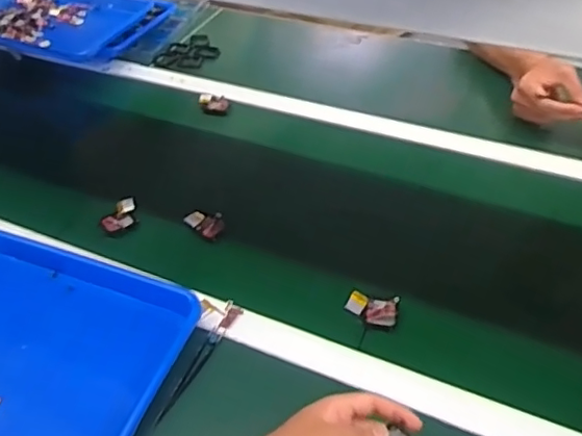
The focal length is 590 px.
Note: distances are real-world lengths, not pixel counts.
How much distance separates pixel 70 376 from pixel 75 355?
2.4 centimetres

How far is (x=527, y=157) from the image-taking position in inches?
37.89

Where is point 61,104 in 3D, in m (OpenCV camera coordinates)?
(-0.467, -0.232, 1.165)

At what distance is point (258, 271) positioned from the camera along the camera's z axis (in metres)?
0.703

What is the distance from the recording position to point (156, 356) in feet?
1.956

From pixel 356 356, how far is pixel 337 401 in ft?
0.403

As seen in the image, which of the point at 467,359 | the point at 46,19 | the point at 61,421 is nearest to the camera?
the point at 61,421

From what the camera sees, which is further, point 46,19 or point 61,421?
point 46,19

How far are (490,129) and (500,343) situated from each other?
487mm

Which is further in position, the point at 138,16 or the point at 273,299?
the point at 138,16

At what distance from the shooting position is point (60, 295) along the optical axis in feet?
2.177

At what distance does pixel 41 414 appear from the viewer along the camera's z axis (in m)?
0.561

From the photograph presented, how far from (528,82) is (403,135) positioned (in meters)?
0.219

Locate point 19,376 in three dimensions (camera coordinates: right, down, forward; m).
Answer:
(-0.278, 0.163, 0.586)

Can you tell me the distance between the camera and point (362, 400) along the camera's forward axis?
53.2cm

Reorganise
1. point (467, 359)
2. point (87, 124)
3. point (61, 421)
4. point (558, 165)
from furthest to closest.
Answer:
point (87, 124), point (558, 165), point (467, 359), point (61, 421)

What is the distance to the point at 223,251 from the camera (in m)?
0.727

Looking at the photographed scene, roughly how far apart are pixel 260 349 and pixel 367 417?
14.5 centimetres

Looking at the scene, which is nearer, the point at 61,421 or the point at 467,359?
the point at 61,421

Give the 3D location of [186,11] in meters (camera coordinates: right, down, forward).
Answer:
(-0.218, -0.432, 1.216)

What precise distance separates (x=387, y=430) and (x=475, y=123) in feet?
2.173

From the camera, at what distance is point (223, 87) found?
3.341ft

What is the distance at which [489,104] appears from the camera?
1.020 m
